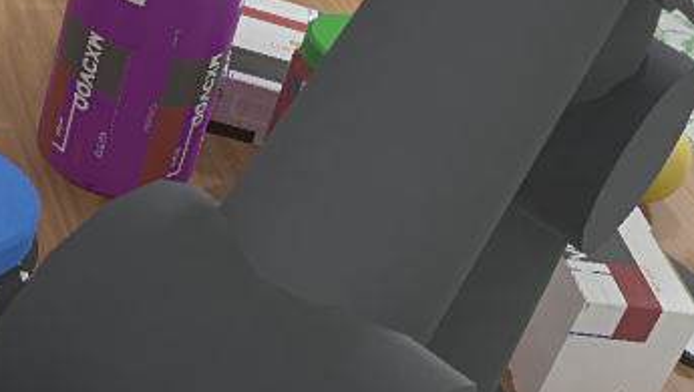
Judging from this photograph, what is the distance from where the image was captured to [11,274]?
18.38 inches

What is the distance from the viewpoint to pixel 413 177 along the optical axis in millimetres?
317

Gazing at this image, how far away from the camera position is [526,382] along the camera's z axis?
2.135 ft

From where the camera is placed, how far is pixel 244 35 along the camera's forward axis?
790mm

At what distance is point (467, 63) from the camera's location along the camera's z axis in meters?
0.328
